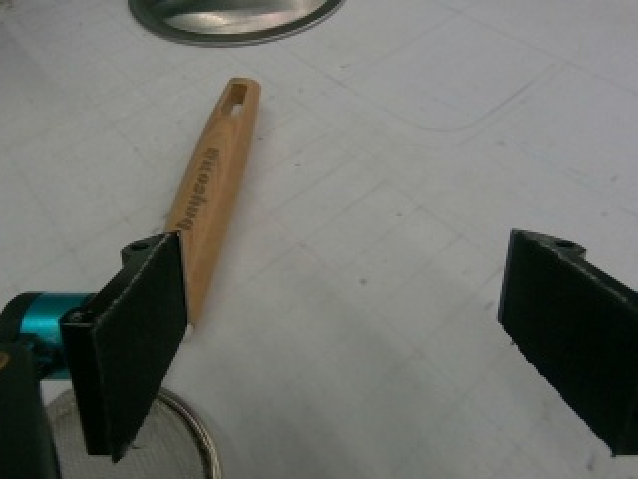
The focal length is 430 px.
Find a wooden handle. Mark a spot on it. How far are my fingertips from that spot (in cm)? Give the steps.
Where the fingertips would meet: at (332, 272), depth ≈ 11.2 cm
Wooden handle: at (204, 204), depth ≈ 15.8 cm
Forward = object depth - fingertip depth = 15.8 - 11.2 = 4.6 cm
Right of the fingertips ≈ -4.3 cm
Down from the fingertips ≈ -2.1 cm
Total distance = sqrt(forward^2 + right^2 + down^2) = sqrt(4.6^2 + (-4.3)^2 + (-2.1)^2) = 6.6 cm
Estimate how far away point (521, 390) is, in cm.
13.1
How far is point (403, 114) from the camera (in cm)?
20.6
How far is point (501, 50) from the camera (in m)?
0.23
